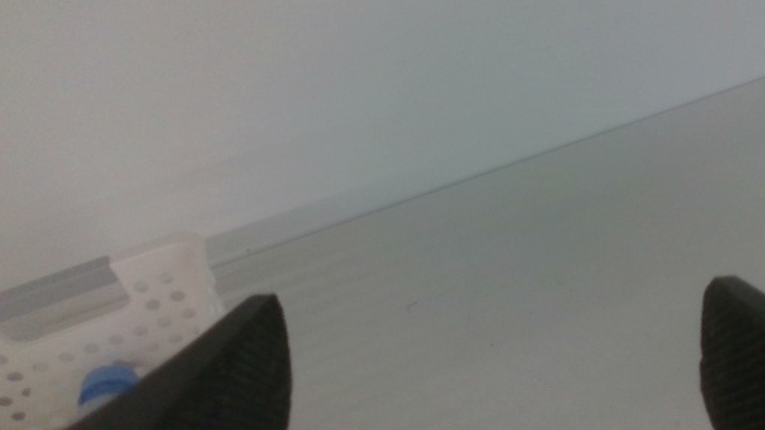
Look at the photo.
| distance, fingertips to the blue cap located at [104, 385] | 39.5 centimetres |
